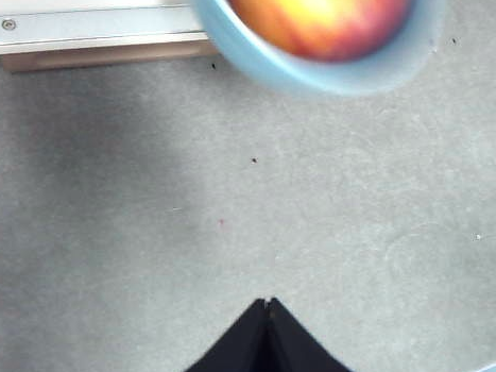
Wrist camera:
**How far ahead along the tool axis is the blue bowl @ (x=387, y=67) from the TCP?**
15.3 cm.

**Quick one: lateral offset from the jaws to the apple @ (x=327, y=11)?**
Right 3.0 cm.

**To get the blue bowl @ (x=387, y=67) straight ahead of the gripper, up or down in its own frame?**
Up.

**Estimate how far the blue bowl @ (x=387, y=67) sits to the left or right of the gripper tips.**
Right 6.4 cm.

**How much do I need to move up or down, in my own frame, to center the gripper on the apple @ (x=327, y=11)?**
Up 8.3 cm.

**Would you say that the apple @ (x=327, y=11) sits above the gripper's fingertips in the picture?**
Yes.

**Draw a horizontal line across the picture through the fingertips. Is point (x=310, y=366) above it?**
No.

